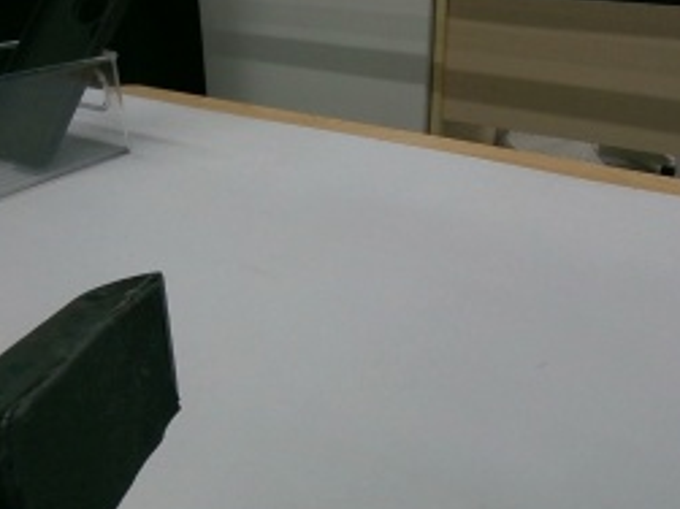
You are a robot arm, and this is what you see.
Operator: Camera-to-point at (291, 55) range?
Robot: Along the camera's viewing axis, the point at (291, 55) is 169.1cm out.
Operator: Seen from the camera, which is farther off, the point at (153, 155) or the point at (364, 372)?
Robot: Of the pair the point at (153, 155) and the point at (364, 372), the one farther out is the point at (153, 155).
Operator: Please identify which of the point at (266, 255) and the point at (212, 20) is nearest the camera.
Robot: Of the point at (266, 255) and the point at (212, 20), the shallower in depth is the point at (266, 255).
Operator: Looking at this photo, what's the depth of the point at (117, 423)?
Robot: The point at (117, 423) appears at a camera distance of 8.0cm.
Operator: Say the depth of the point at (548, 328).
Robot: Seen from the camera, the point at (548, 328) lies at a depth of 25.9cm.
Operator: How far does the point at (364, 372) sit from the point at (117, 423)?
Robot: The straight-line distance between the point at (117, 423) and the point at (364, 372) is 16.6cm.
